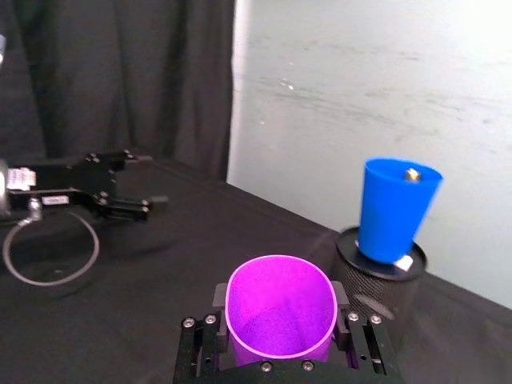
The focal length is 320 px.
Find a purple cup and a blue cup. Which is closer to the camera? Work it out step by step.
Purple cup: pixel (282, 306), depth ≈ 17.2 cm
Blue cup: pixel (395, 202), depth ≈ 24.9 cm
Depths: 17.2 < 24.9
Closer to the camera: purple cup
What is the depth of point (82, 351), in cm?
28.2
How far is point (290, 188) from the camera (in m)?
0.942
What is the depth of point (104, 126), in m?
0.783
